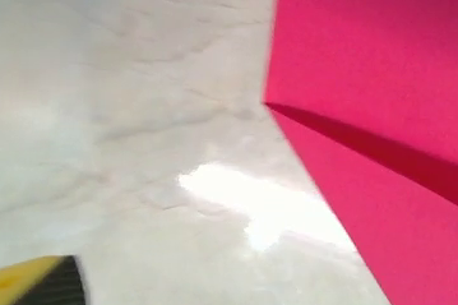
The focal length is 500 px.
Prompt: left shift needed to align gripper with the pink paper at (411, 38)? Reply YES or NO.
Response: NO.

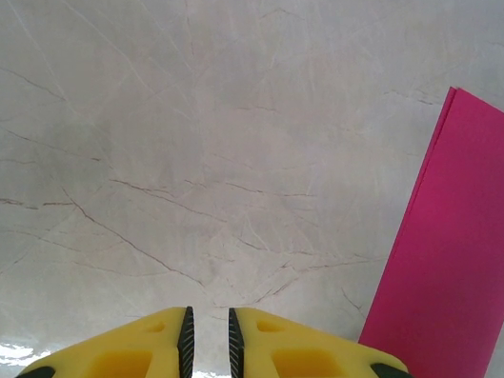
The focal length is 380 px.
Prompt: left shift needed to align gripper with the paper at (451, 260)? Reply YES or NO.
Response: NO.

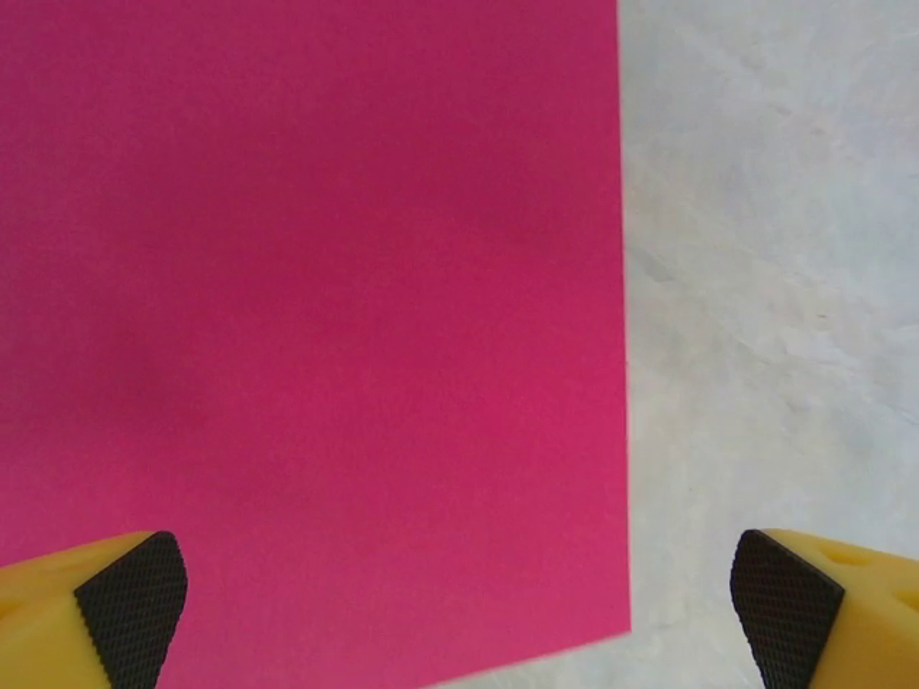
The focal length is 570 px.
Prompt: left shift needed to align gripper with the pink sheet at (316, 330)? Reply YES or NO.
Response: YES.

